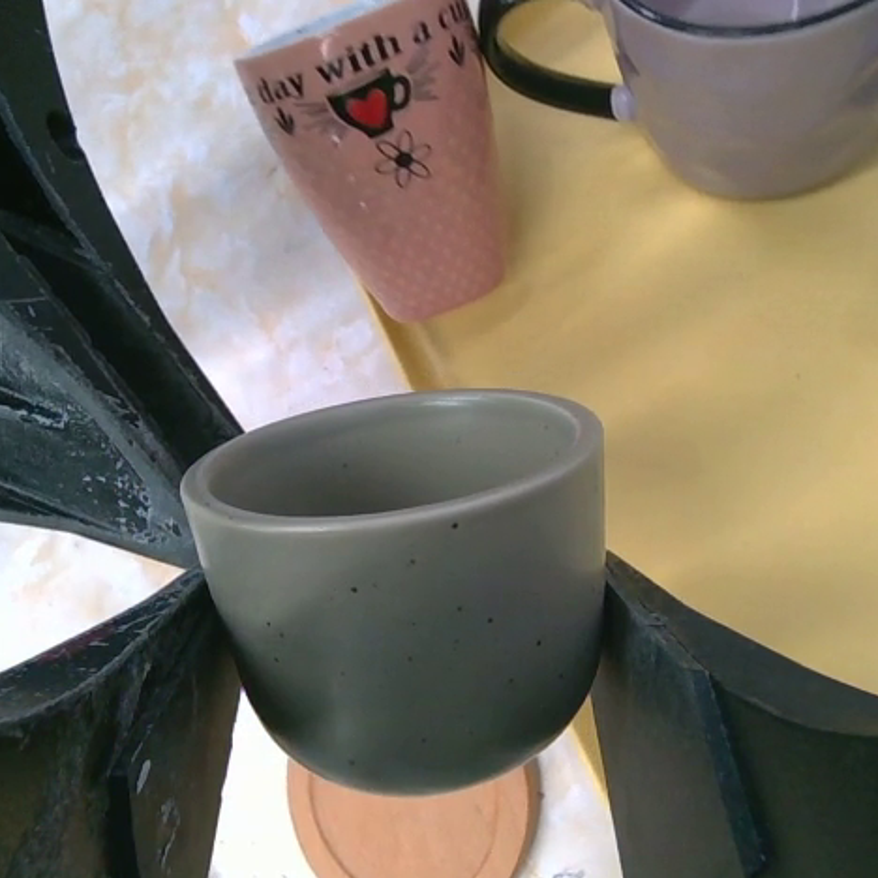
> In the left-right direction, how far is the yellow tray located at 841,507 from the fingers?
(a) right 12.0 centimeters
(b) left 12.0 centimeters
a
> How far is the yellow tray in front of your fingers, counting only the gripper's forward direction?
(a) 6.3 centimeters
(b) 4.5 centimeters
b
> How far is the grey-green cup located at 402,548 from where the fingertips are?
(a) 5.9 centimeters
(b) 3.1 centimeters
a
